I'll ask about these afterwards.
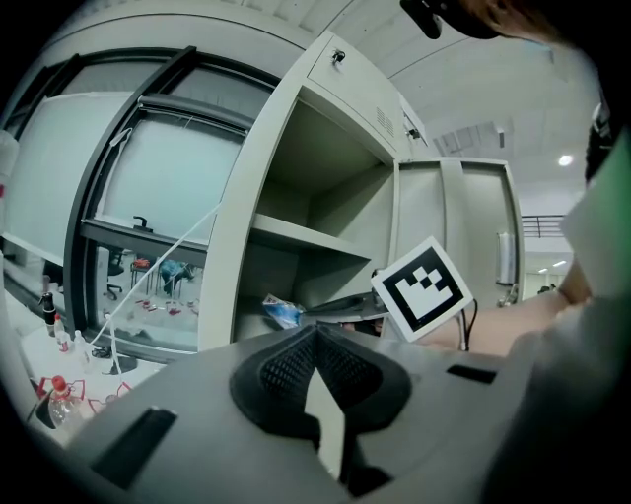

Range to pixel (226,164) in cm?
72.1 cm
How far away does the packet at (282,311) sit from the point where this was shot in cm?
20.7 cm
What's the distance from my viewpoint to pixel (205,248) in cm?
65.9 cm
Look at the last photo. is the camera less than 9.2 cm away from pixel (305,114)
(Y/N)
N
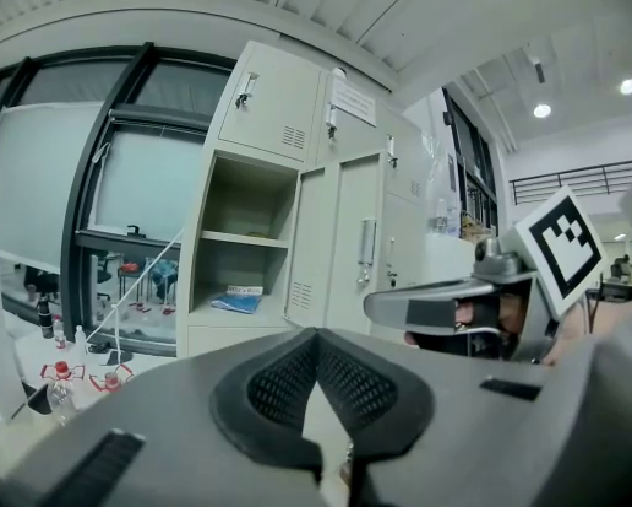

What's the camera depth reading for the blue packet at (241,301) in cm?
54.6 cm
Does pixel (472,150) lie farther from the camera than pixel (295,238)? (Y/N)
Y
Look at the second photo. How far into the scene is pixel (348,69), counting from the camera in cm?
113.9 cm
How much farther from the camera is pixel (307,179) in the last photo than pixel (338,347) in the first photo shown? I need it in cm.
42.2 cm
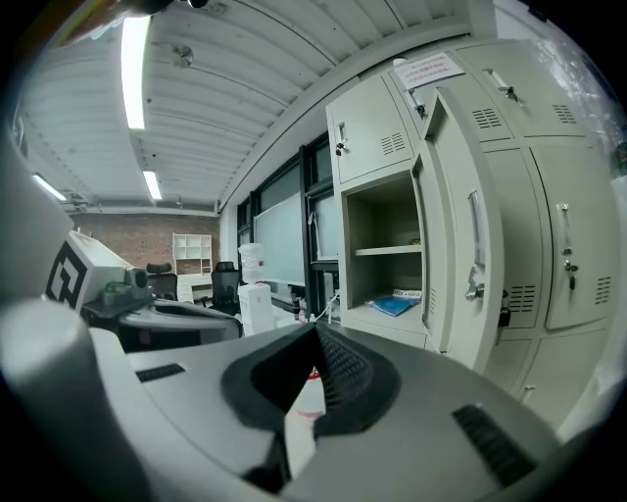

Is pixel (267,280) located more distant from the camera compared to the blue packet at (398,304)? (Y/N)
Y
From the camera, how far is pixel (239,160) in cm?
227.0 cm
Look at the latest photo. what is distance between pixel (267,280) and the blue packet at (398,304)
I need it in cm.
236.7 cm
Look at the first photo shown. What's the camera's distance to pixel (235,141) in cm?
73.4 cm
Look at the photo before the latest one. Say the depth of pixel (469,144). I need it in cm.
302.8 cm
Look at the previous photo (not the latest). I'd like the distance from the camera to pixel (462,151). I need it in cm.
272.3 cm
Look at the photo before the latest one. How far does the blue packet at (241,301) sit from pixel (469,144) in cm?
514.6 cm
